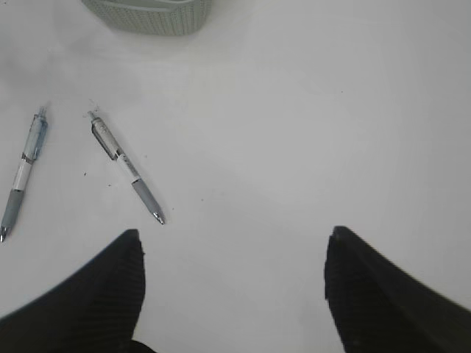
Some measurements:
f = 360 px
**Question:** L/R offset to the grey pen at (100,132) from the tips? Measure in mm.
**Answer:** It comes to 141 millimetres to the left.

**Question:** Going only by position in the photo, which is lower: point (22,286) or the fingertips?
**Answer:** Point (22,286) is lower in the photo.

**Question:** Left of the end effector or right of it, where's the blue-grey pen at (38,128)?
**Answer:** Easy: left.

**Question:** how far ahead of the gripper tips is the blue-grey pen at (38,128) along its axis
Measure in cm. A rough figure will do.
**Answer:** 29 centimetres.

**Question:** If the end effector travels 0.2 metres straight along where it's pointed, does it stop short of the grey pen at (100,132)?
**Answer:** Yes.

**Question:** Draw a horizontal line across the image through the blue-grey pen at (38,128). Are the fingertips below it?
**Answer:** Yes.

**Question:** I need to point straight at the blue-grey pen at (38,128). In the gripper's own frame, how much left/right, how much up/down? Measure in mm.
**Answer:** It's 208 millimetres to the left and 58 millimetres down in the gripper's frame.

